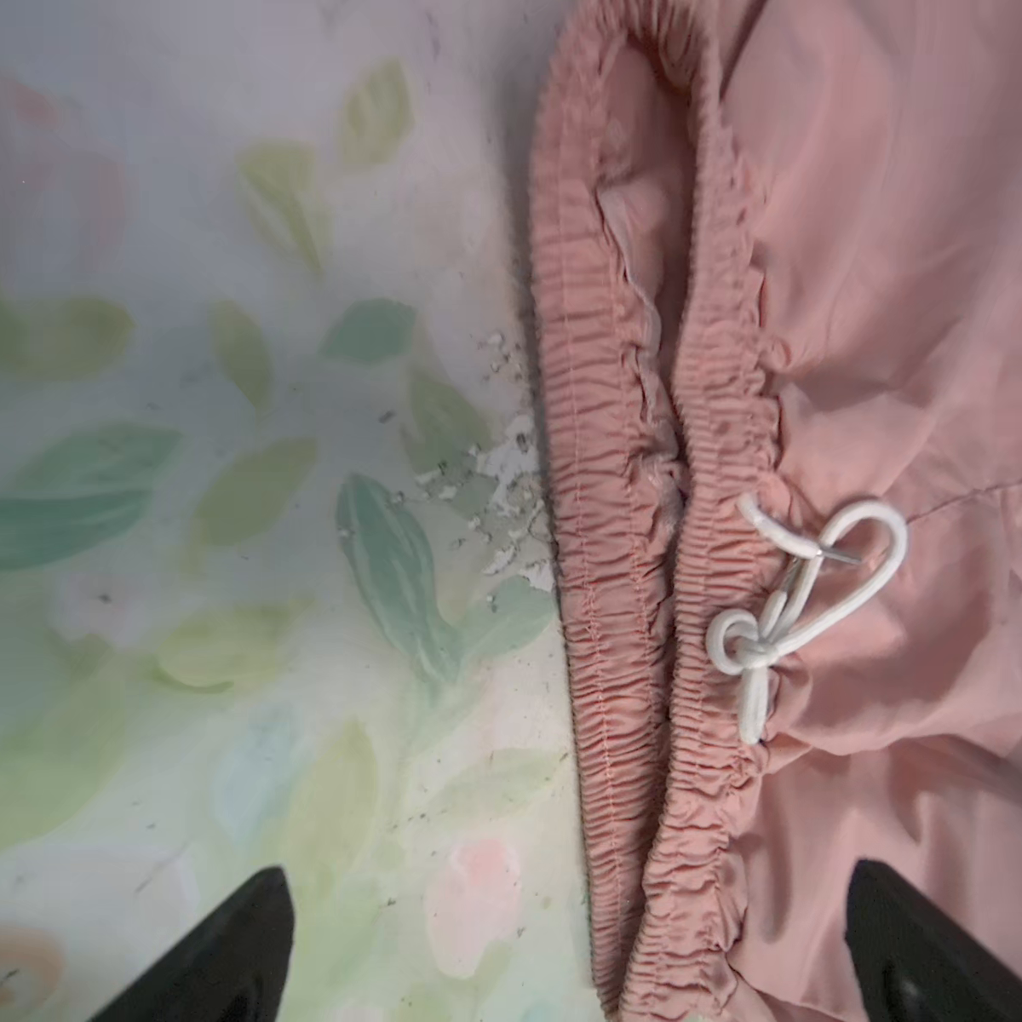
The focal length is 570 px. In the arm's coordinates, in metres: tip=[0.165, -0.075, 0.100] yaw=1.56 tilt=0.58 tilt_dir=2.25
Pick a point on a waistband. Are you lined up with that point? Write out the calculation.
Waistband: at (620, 444)
Where the gripper would land: (424, 702)
Gap right in the image ≈ 0.060 m
Gap up in the image ≈ 0.073 m
Image right, in the arm's axes = (cos(yaw), sin(yaw)) = (cos(1.56), sin(1.56)) = (0.011, 1.000)
Image up, in the arm's axes = (-sin(yaw), cos(yaw)) = (-1.000, 0.011)
Move = gap right × image right + gap up × image up = 0.060 × (0.011, 1.000) + 0.073 × (-1.000, 0.011) = (-0.072, 0.061) m
Target = tip + move = (0.165, -0.075) + (-0.072, 0.061) = (0.093, -0.014) m
Length of the move = √((-0.072)² + 0.061²) = 0.094 m
Lined up (within 0.02 m)? 0.094 ≥ 0.02, so no
